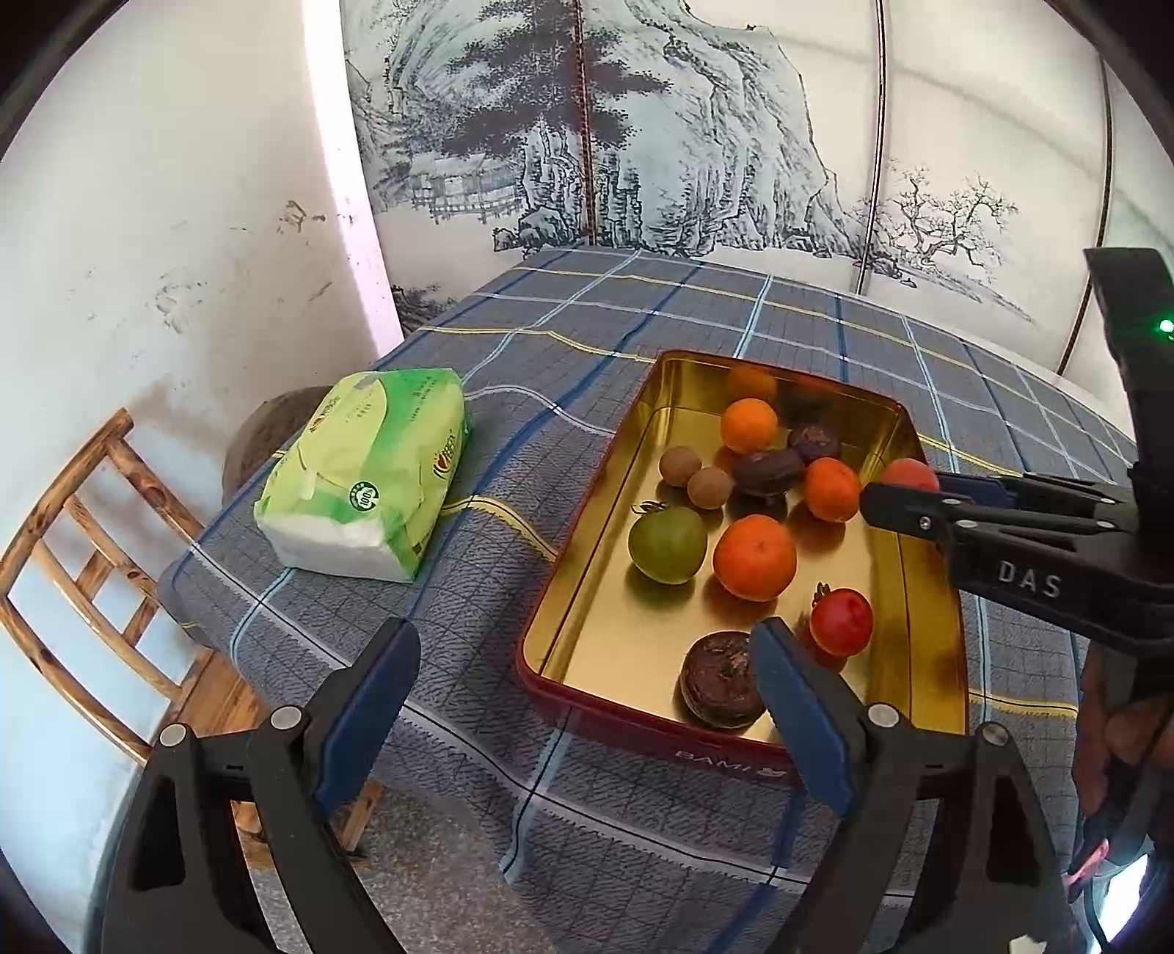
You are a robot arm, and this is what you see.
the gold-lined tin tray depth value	20 cm
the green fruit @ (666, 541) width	4 cm
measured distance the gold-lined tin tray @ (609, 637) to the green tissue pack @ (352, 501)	15 cm
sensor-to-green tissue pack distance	21 cm
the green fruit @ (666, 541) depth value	20 cm
